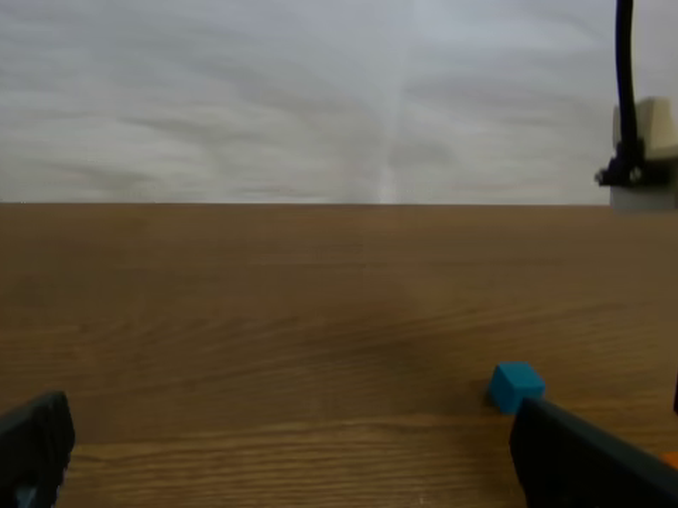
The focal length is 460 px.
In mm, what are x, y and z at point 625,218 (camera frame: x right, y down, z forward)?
(444, -56, 767)

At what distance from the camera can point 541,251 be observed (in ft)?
2.023

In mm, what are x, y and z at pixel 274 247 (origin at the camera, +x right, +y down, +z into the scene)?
(-77, -7, 538)

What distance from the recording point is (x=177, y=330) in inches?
15.15

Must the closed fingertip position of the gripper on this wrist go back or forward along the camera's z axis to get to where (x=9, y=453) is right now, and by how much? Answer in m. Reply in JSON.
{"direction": "back", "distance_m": 0.023}

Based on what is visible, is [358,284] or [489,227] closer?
[358,284]

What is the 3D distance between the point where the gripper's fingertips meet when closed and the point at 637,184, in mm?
223

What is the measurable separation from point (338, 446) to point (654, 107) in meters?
0.258

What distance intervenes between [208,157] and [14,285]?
0.286m

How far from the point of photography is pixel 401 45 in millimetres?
594

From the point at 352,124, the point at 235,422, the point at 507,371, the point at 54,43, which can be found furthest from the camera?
the point at 352,124

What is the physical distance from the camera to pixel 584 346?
1.465 feet

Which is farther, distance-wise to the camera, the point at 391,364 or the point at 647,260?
the point at 647,260

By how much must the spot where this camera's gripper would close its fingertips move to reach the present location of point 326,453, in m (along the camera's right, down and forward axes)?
(0.003, 0.095, 0.204)

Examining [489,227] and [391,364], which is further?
[489,227]

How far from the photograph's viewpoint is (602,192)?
2.617 ft

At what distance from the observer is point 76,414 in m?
0.295

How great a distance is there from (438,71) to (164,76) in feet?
1.161

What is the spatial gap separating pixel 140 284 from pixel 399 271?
279 mm

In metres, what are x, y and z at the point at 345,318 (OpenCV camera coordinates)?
(0.005, 0.061, 0.435)

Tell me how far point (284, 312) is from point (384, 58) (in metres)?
0.366

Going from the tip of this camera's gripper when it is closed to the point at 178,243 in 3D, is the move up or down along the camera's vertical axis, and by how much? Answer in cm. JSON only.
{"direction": "up", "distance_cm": 4.8}

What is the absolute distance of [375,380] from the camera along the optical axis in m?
0.367

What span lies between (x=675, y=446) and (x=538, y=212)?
1.461 feet

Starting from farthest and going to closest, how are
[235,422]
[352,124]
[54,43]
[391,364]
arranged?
[352,124], [54,43], [391,364], [235,422]

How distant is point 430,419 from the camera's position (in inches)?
13.37

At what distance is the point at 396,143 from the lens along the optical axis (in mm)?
659
